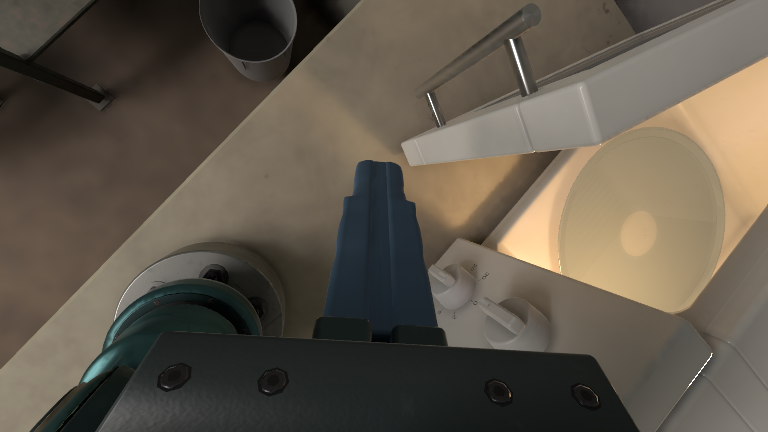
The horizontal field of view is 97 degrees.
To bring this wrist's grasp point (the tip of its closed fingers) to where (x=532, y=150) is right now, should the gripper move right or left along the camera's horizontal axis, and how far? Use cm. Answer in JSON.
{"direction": "right", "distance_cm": 8.5}

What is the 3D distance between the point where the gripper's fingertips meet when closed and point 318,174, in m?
0.226

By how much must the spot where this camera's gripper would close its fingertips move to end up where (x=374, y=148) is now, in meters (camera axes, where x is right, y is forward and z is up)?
(-0.008, 0.225, 0.058)

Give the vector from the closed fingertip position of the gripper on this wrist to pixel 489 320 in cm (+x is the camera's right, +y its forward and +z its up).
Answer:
(7.7, 7.4, -9.3)

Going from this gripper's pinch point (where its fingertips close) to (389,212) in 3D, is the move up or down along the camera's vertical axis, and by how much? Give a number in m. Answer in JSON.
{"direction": "down", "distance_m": 0.018}

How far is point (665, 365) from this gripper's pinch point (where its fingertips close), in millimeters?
170

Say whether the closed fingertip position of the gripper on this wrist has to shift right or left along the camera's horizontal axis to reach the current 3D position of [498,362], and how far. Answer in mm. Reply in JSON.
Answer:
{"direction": "right", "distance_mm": 24}

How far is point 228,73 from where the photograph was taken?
3.725 ft

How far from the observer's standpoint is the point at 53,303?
3.548ft

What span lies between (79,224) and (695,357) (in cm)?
143.8

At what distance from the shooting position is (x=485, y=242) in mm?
419

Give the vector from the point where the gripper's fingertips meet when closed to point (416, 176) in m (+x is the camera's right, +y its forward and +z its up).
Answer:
(0.042, 0.241, 0.028)

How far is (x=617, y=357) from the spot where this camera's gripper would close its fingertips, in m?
0.160

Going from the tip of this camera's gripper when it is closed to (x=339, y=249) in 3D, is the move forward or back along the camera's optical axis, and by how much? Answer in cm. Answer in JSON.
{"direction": "back", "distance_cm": 6.5}

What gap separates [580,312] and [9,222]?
4.915ft

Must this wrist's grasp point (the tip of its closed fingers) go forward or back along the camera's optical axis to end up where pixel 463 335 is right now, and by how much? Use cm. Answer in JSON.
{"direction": "forward", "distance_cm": 11.7}

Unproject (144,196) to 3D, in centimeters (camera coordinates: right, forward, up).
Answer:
(-78.0, 111.3, 6.4)

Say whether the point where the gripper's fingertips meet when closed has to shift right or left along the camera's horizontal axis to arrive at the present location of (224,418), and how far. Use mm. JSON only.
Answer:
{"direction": "left", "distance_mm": 20}

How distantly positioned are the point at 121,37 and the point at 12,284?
831mm

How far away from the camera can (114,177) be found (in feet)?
3.565
